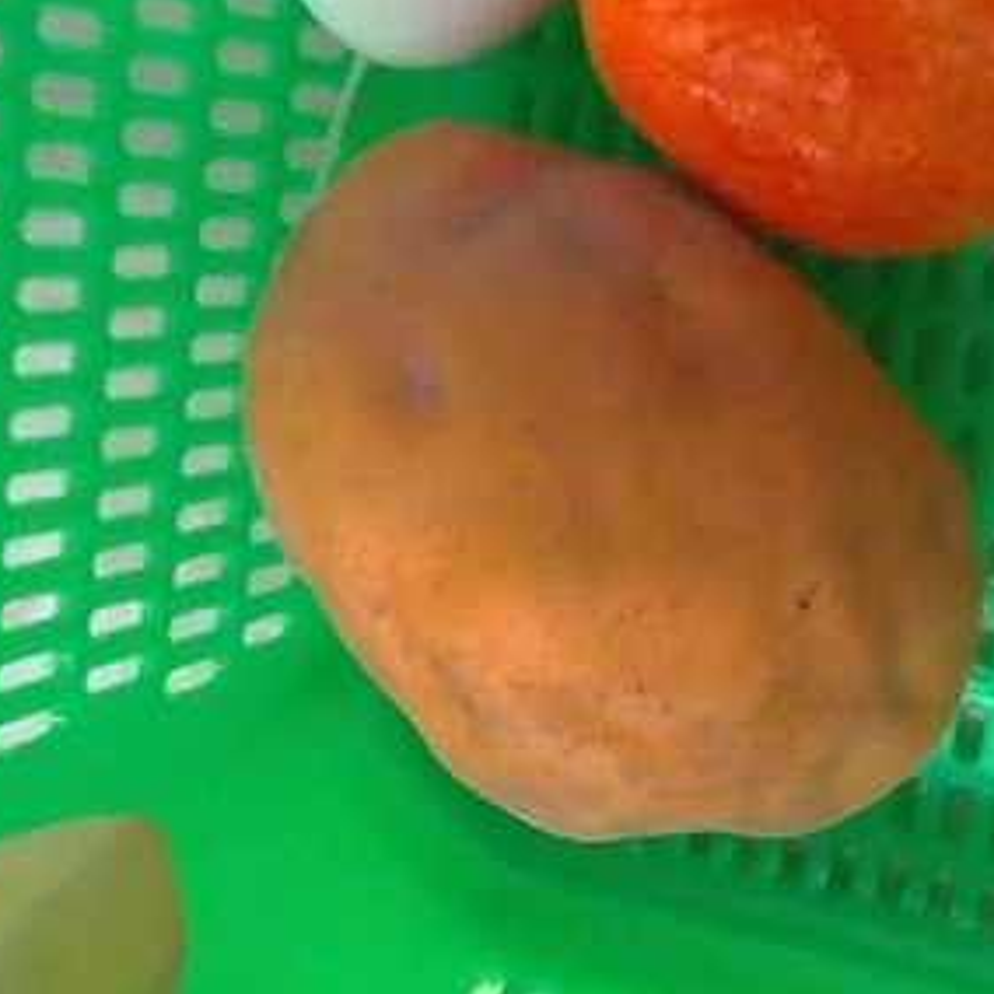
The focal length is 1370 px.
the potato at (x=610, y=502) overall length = 84 millimeters
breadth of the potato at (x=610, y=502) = 60 millimeters
